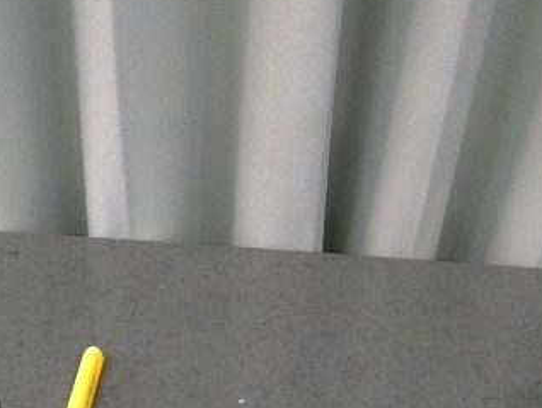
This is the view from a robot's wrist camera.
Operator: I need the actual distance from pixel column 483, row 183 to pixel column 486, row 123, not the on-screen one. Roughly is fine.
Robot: 6 cm.
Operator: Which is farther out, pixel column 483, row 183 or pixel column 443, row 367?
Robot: Pixel column 483, row 183.
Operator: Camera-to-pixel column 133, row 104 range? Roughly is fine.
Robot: 61 cm.
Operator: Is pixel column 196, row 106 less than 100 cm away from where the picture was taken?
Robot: Yep.
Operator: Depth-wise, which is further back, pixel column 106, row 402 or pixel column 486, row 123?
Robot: Pixel column 486, row 123.
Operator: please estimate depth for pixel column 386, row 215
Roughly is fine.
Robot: 68 cm.
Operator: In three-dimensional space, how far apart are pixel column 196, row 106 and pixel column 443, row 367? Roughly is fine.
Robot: 32 cm.
